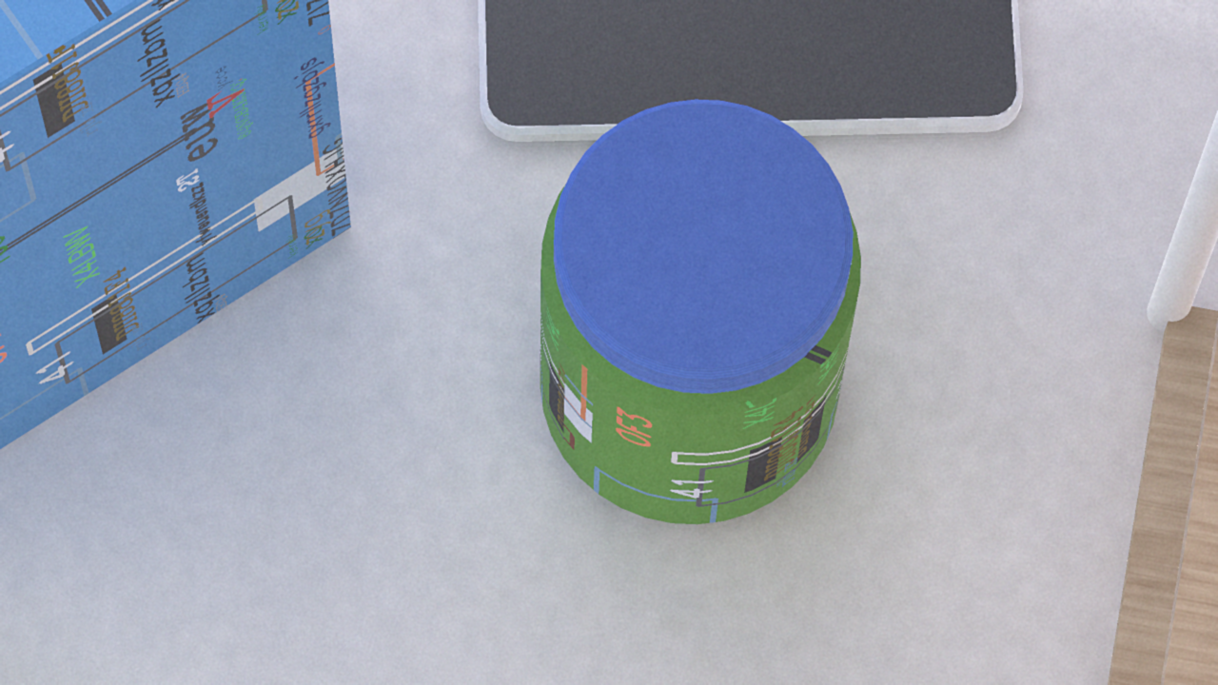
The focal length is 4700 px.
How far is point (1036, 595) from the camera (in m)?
1.263
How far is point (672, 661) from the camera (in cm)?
125.5
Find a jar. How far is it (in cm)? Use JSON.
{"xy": [697, 311], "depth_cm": 116.5}
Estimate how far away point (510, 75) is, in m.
1.303
